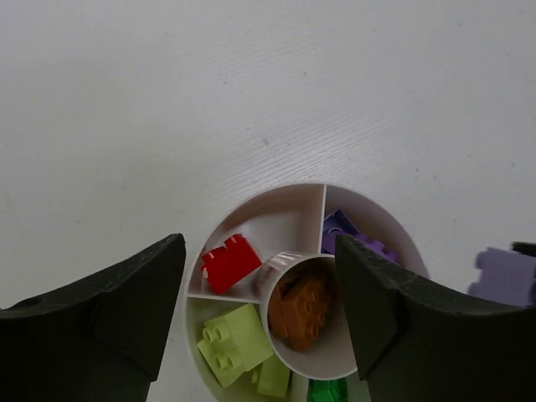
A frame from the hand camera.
Distance from the claw tips to the green brick at <270, 377> is estimated at 114 mm.
Distance from the claw tips to the red lego is estimated at 48 mm.
Distance from the claw tips to the purple brick at <507, 282> is estimated at 117 mm.
